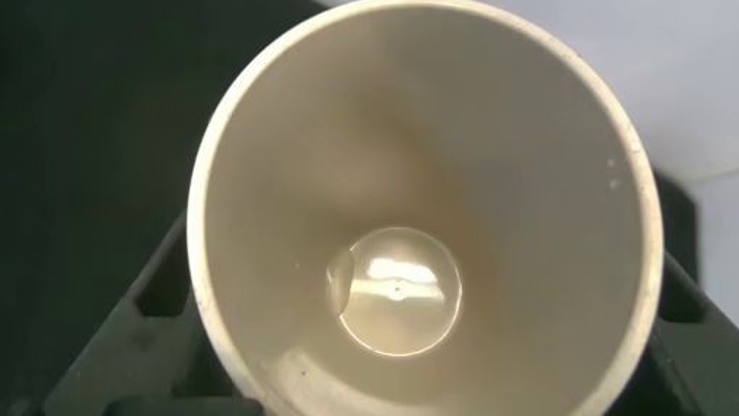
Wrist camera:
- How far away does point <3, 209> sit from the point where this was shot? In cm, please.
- about 24.3 cm
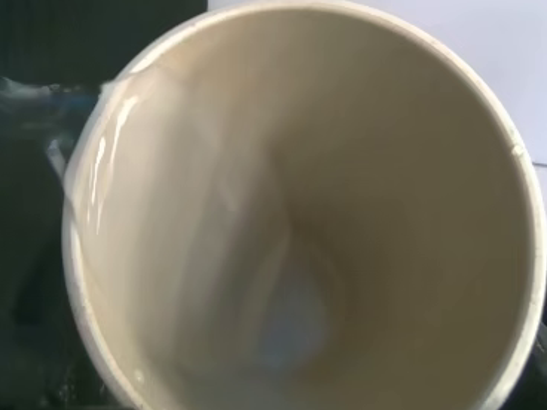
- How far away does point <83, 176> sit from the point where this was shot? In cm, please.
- about 7.1 cm
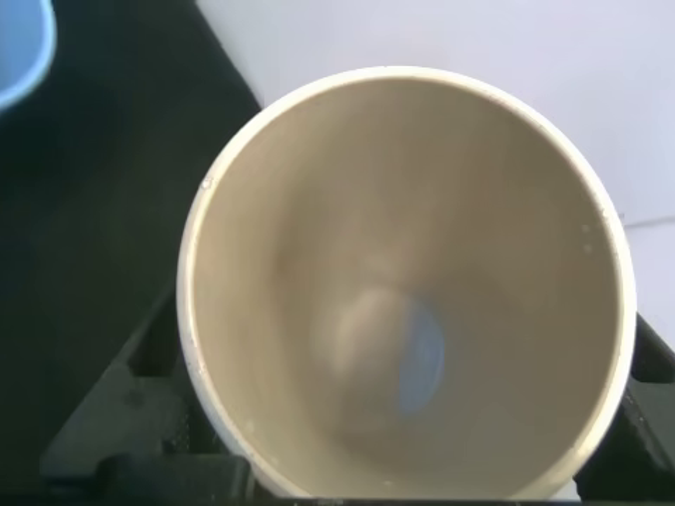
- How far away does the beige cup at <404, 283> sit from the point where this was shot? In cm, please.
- about 14.0 cm
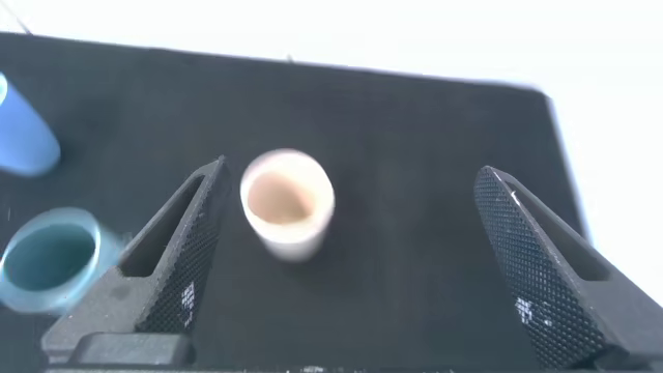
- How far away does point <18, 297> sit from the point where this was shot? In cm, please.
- about 24.5 cm
